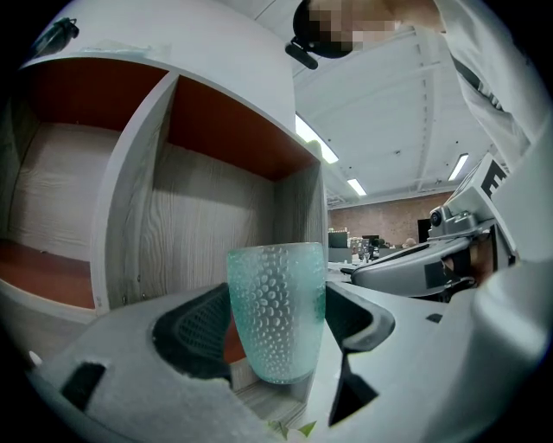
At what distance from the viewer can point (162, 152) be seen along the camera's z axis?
14.5cm

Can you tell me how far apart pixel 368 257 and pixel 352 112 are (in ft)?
7.517

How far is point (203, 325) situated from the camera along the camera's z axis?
0.211 ft

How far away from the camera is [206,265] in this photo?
0.647ft

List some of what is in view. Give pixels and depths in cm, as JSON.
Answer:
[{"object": "cup", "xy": [277, 307], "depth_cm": 7.7}]

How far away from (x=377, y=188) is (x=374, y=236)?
1540mm

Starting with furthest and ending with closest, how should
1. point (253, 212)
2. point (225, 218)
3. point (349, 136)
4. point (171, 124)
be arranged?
point (349, 136)
point (253, 212)
point (225, 218)
point (171, 124)

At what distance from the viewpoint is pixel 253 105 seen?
0.421 ft

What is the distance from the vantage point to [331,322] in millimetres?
87

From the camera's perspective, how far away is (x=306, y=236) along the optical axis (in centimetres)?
23.4

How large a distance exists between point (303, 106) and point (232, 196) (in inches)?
78.77

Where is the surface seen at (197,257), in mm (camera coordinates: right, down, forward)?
(-128, 61, 189)

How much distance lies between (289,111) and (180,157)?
0.463 metres

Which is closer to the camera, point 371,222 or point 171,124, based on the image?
point 171,124

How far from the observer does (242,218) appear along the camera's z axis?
25.2cm

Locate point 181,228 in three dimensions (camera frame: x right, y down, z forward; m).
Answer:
(-0.148, 0.014, 0.176)

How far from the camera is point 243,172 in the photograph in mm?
262

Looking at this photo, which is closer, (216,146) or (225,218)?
(216,146)
